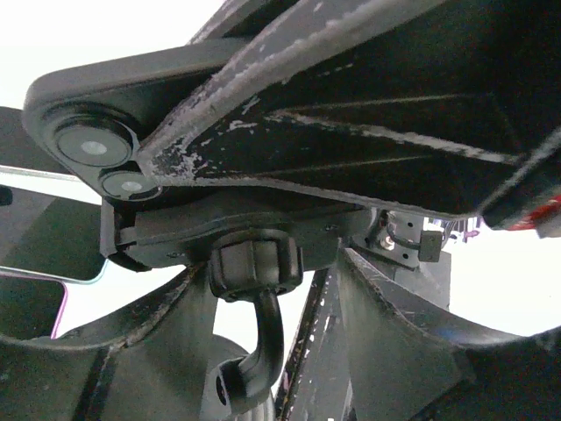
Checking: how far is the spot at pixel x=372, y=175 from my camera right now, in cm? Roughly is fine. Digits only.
9
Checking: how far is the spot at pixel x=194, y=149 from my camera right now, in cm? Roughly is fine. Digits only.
8
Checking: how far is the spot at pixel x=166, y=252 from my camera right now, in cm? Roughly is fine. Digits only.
11
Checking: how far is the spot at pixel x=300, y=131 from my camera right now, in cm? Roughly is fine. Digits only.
8
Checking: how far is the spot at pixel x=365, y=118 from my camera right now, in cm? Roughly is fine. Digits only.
7
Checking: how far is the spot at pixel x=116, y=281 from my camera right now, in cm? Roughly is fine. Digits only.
30
